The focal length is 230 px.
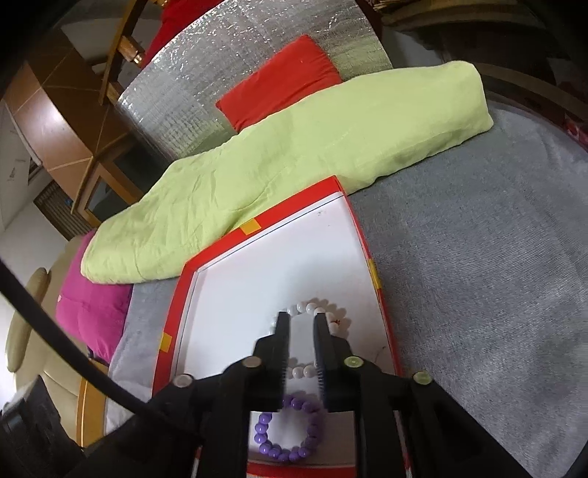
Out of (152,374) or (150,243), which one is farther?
(150,243)

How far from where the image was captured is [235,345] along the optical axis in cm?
20.8

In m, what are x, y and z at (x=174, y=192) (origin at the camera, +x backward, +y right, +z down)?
(-0.408, -0.259, -0.141)

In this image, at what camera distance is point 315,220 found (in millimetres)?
255

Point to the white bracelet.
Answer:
[312, 309]

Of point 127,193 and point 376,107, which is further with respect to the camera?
point 127,193

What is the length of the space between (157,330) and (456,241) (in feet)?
1.441

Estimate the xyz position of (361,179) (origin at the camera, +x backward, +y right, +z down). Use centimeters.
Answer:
(-24.0, 7.2, -9.0)

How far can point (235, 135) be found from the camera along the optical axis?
77.1cm

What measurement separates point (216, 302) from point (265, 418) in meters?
0.163

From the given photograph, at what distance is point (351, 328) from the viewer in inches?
6.30

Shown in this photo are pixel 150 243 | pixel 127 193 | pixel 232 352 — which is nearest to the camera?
pixel 232 352

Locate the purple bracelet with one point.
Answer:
(287, 434)

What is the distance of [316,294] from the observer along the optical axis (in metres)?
0.196

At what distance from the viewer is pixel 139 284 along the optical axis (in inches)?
18.17

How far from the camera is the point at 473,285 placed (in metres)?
0.129

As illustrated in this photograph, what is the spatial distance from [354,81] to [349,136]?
0.121m

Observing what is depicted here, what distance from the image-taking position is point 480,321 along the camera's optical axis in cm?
11.2

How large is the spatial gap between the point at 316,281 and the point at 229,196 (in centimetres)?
18.7
